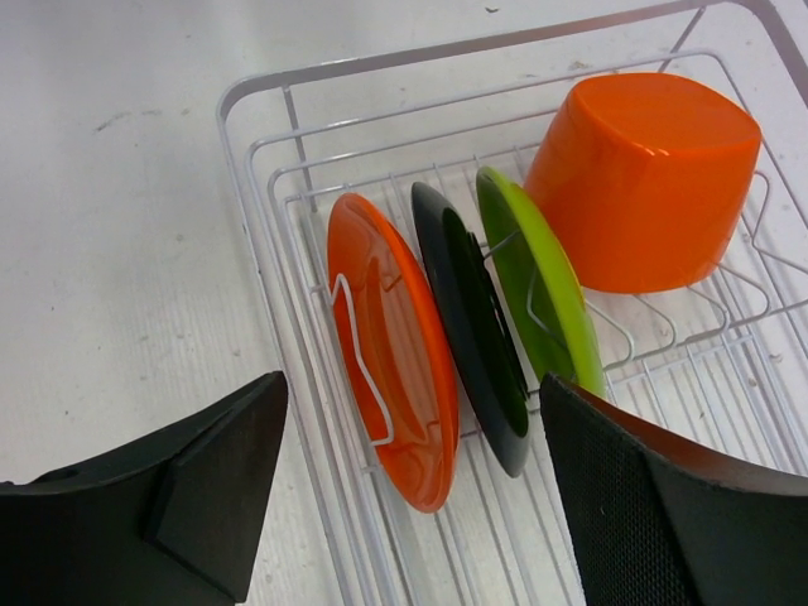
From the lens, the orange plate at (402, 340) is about 197 mm away.
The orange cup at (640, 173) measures 103 mm across.
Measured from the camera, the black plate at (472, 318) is 193 mm away.
